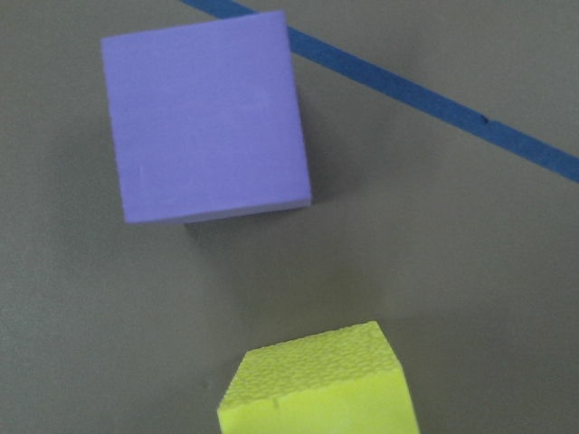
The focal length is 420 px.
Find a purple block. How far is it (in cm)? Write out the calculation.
Pixel: (204, 117)
Edge pixels: (112, 134), (299, 107)
Span in the image = √((299 - 112)² + (134 - 107)²) = 189 px
Physical span ≈ 6.0 cm
Depth = focal length × physical span / span in the image = 420 × 6.0 / 189 = 13.3 cm
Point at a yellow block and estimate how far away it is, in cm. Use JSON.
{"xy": [317, 389], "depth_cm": 12.1}
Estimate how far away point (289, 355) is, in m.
0.167
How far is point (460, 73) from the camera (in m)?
0.191
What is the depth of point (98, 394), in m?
0.201
